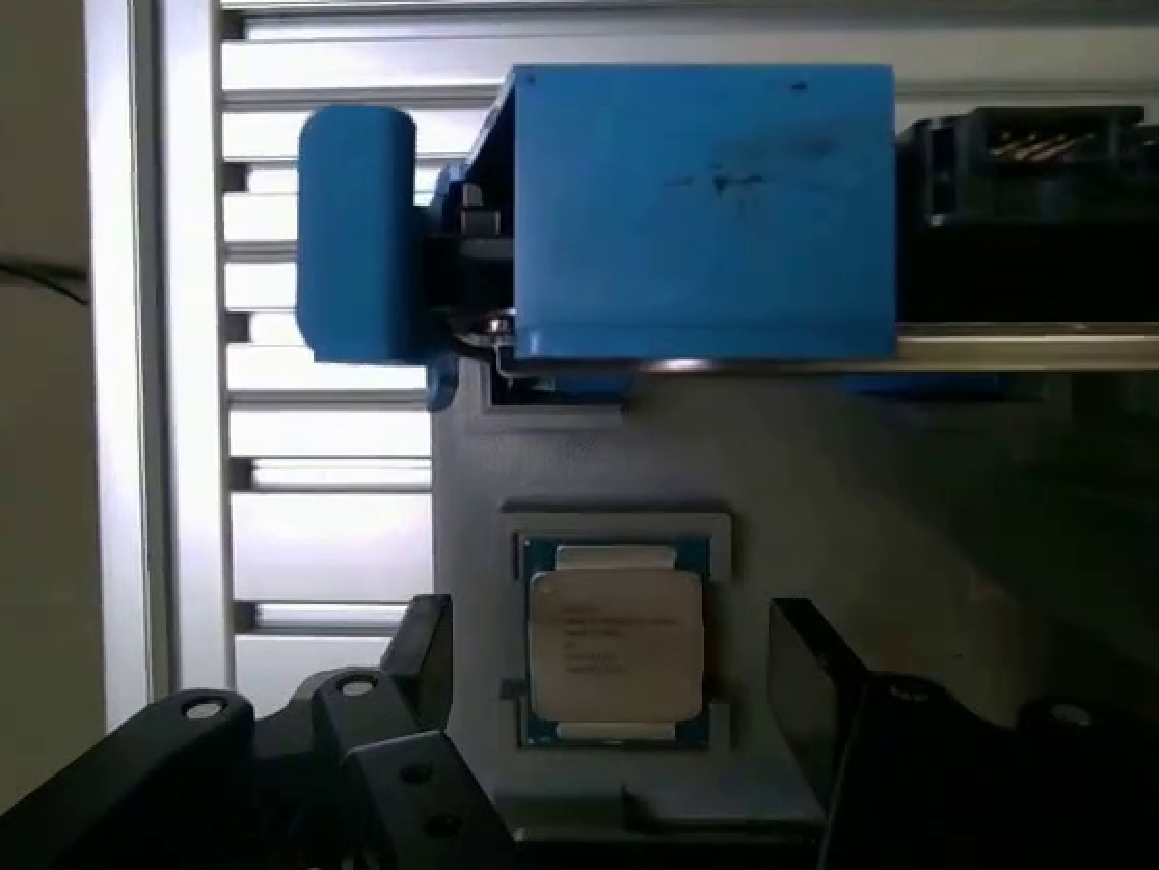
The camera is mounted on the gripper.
Judging from the image, the blue plastic block at pixel <360, 221> is about 1.5 centimetres long.
